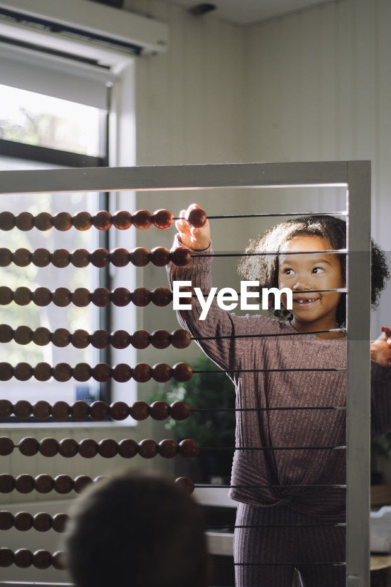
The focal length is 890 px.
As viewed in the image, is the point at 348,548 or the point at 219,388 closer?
the point at 348,548

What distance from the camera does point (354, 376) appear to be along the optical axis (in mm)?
1691

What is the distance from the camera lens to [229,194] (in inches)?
148

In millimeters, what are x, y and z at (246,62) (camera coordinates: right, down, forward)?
(237, -1065, 4110)

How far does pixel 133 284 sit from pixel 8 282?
1.72 ft

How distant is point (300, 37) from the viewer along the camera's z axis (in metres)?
3.90

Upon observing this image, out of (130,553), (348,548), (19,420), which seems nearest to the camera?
(130,553)

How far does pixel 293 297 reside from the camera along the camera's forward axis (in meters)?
1.90

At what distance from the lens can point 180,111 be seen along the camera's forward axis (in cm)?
391

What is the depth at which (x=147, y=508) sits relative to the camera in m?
1.01

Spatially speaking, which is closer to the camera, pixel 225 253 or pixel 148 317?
pixel 225 253

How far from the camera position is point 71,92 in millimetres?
3674

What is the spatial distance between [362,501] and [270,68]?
2.73 metres

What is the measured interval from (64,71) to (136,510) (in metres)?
2.90

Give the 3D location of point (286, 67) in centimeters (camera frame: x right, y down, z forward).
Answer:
(40, -101, 395)

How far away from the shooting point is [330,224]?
6.38ft

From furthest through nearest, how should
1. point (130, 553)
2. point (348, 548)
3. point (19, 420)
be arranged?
point (19, 420), point (348, 548), point (130, 553)

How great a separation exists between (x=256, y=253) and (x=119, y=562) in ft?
3.06

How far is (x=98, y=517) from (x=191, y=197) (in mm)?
2735

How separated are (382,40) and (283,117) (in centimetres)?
56

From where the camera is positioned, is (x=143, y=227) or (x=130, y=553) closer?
(x=130, y=553)

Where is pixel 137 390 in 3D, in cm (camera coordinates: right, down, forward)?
(-24, 41, 373)

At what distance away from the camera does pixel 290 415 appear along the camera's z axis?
182 centimetres
